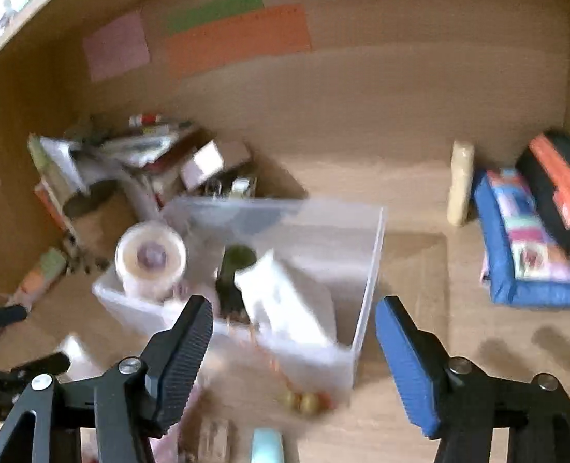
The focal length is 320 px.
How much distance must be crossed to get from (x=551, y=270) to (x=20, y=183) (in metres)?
0.707

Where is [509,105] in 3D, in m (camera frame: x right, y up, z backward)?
(0.261, 0.145, -0.282)

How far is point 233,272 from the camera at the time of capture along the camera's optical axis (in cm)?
30.9

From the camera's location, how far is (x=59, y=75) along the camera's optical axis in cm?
43.2

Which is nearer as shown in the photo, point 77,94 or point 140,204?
point 140,204

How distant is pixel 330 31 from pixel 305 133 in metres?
0.137

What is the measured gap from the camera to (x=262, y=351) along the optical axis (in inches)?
8.67

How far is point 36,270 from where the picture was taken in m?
0.404

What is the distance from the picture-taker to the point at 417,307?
28.0 centimetres

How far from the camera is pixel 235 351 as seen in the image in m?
0.249

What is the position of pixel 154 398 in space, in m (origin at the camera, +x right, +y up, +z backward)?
(-0.032, -0.040, -0.065)

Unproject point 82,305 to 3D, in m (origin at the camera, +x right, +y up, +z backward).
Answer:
(-0.281, -0.105, -0.369)

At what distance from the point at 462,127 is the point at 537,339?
0.252m

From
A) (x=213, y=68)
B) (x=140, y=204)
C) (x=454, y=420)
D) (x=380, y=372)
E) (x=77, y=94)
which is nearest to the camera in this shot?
(x=454, y=420)

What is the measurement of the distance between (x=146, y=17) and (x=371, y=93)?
331mm

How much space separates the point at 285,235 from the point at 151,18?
1.169 feet

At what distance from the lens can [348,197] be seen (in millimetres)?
439

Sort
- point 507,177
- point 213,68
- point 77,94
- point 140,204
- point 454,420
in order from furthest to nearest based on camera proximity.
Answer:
point 77,94 > point 140,204 > point 213,68 > point 507,177 > point 454,420

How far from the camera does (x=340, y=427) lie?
207mm

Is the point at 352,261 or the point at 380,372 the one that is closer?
the point at 380,372

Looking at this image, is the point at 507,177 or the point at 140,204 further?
the point at 140,204

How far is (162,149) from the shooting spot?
37.1cm

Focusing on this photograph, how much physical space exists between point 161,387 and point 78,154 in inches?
14.75
